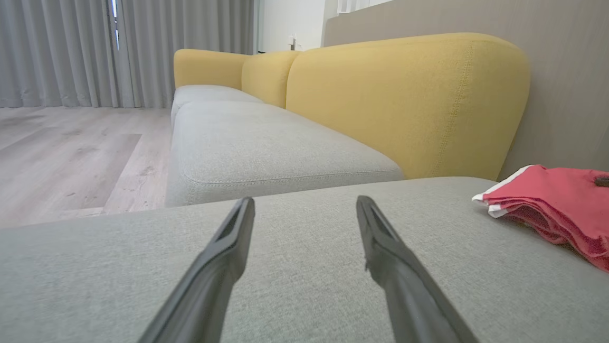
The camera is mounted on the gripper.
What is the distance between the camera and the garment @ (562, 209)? The depth is 26.3 centimetres.
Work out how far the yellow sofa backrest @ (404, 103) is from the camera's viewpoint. The yellow sofa backrest @ (404, 103) sits about 72.8 centimetres away.
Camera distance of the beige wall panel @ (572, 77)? It's roughly 63.1 centimetres from the lens.
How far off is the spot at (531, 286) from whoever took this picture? 20.4 centimetres or so.
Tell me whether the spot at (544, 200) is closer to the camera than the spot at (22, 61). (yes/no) yes
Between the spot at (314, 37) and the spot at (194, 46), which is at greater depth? The spot at (194, 46) is deeper.
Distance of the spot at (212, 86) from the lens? It's roughly 217.1 centimetres from the lens.
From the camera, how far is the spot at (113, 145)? Close to 164.5 centimetres.
